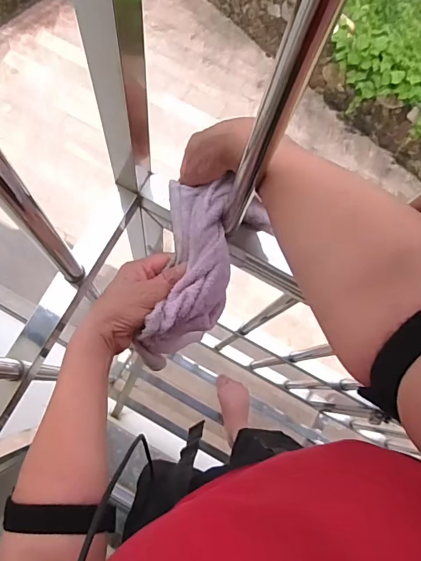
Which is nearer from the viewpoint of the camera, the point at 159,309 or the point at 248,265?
the point at 159,309

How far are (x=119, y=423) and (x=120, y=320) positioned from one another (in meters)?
1.327

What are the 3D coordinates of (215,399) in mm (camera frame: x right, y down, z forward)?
(12, 379, 1310)

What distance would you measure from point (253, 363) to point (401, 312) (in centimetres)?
106.4

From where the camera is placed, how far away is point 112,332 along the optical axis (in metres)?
0.391

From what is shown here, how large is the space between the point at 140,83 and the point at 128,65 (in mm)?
38

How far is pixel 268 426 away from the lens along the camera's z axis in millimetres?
1229

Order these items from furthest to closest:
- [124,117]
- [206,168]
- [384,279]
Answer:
1. [206,168]
2. [124,117]
3. [384,279]

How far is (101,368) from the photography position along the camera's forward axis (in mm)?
383

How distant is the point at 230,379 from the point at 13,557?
1.022 metres

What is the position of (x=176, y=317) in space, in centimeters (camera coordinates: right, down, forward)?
(-3.5, 3.7, 41.2)

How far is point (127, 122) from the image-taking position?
352mm

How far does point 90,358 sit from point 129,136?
0.199 m

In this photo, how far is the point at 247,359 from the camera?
1272 mm

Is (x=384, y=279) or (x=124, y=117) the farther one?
(x=124, y=117)

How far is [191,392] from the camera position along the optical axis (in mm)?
1356

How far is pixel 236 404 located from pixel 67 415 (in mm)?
946

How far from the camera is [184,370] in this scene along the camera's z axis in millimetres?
1367

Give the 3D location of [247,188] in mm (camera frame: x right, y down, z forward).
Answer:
(28, -76, 370)

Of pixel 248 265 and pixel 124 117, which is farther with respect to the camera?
pixel 248 265

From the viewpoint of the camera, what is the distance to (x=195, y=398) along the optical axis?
134.6 cm

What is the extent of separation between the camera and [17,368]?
1.319ft

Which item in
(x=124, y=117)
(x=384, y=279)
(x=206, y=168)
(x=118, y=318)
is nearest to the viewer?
(x=384, y=279)
